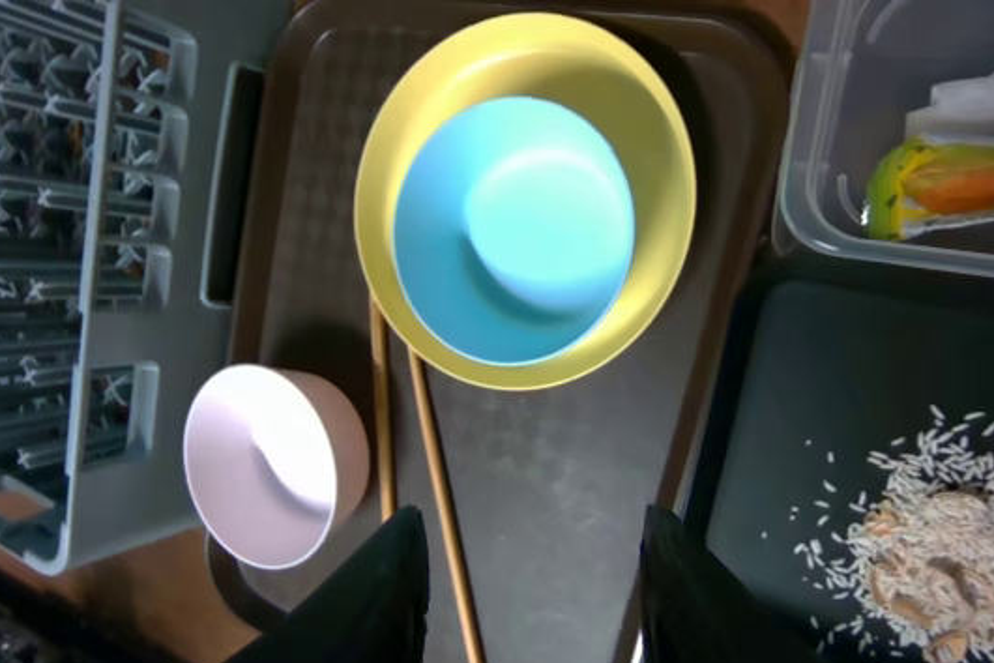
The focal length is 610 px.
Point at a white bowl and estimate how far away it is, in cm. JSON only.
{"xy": [277, 465], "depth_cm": 39.7}
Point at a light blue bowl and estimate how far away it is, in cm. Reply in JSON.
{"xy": [515, 223], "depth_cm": 32.0}
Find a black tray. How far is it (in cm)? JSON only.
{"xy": [777, 431], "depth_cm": 27.9}
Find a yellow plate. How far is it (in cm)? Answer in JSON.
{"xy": [644, 113], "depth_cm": 28.5}
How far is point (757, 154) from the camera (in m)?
0.275
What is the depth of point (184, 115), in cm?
33.8
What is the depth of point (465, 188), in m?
0.318
